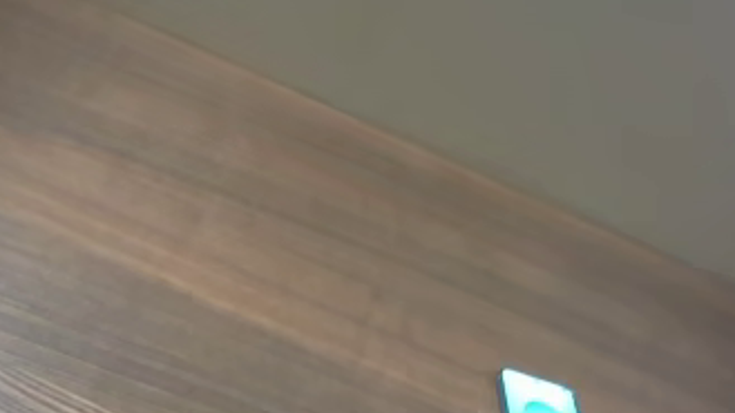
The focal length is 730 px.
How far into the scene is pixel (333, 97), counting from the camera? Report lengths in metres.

I'd estimate 0.854 m.

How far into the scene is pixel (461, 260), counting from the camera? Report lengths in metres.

I'd estimate 0.730 m.

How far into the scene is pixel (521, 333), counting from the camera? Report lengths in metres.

I'd estimate 0.678 m.

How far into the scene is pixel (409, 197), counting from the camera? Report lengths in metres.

I'd estimate 0.779 m.

